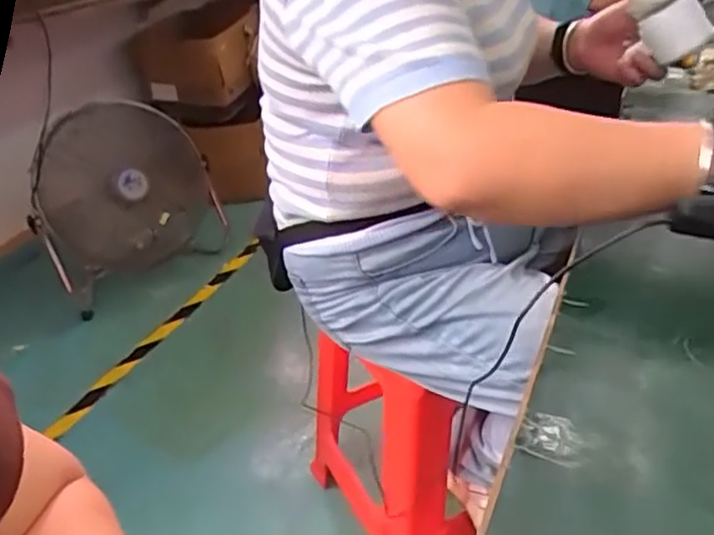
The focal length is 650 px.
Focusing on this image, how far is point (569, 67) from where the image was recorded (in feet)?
2.48

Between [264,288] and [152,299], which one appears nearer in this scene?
[264,288]

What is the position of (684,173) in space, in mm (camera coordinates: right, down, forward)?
(235, -67, 465)

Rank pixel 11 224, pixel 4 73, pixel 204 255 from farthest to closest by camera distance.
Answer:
pixel 204 255 → pixel 11 224 → pixel 4 73

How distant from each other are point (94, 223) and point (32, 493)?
4.432 feet

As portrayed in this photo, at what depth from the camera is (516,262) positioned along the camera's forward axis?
75.7 cm

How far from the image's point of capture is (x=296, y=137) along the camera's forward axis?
70.5cm

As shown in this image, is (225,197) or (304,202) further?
(225,197)

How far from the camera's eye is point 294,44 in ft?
1.98

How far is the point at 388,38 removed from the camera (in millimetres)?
498

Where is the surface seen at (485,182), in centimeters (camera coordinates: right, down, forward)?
(9.7, -6.4, 48.6)

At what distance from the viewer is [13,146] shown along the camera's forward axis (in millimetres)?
1506

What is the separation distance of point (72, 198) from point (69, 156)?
3.97 inches

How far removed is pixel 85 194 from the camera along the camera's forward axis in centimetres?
155.8

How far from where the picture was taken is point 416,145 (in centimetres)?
50.1

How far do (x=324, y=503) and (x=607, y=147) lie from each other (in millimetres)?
938

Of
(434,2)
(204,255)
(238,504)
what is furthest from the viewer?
(204,255)

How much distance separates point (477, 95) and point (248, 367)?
1.20 meters

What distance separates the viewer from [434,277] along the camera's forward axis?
0.74 m

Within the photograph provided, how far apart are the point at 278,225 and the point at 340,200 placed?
0.450ft

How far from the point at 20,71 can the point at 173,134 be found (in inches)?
14.81

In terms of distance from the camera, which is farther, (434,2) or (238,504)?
(238,504)

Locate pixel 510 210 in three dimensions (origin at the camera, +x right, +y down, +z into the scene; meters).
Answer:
(0.116, -0.043, 0.490)
